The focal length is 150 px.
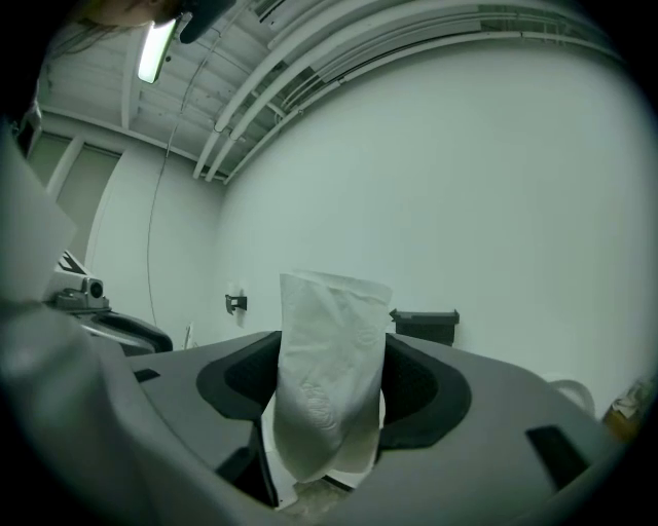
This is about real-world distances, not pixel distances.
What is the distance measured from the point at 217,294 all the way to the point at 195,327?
0.554 m

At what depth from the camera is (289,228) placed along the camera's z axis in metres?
0.807

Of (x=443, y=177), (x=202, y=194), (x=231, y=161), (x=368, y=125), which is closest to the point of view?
(x=443, y=177)

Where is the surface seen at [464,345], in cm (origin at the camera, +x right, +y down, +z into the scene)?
(36.5, 23.4, 30.8)

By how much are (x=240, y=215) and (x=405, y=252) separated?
4.643 ft

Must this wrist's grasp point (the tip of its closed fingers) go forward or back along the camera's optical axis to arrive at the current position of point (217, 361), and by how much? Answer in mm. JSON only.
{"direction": "back", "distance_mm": 59}

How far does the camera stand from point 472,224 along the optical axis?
34.0cm

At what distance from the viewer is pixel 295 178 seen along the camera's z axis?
85.7 centimetres

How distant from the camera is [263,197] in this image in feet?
3.488

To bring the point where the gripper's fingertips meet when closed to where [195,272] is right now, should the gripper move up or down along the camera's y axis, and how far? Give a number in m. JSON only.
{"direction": "down", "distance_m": 0.107}

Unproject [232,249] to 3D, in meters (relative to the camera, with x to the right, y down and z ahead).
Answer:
(-0.869, -0.092, 1.273)

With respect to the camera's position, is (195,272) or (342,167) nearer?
(342,167)

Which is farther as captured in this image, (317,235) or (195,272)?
(195,272)

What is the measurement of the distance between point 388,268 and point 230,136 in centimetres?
171.7

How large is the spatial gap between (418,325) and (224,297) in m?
1.521

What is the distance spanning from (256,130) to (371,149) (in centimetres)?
166.1

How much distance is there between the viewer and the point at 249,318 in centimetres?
94.2

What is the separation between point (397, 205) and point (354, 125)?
21.57 inches

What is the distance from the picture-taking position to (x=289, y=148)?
0.988 m

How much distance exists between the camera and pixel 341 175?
25.59 inches

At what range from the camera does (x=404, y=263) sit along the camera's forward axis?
449 mm

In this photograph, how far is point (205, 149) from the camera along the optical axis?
1.146 metres

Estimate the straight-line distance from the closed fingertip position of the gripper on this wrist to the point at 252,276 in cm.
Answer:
101.0

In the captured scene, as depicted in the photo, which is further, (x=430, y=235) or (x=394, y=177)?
(x=394, y=177)

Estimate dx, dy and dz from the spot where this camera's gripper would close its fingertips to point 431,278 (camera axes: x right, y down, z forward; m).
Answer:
(0.299, 0.003, 0.290)

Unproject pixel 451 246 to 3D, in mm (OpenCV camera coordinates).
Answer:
(347, -37, 371)

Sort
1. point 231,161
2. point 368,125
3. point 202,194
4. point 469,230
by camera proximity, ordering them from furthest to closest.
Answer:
point 231,161 > point 202,194 > point 368,125 > point 469,230
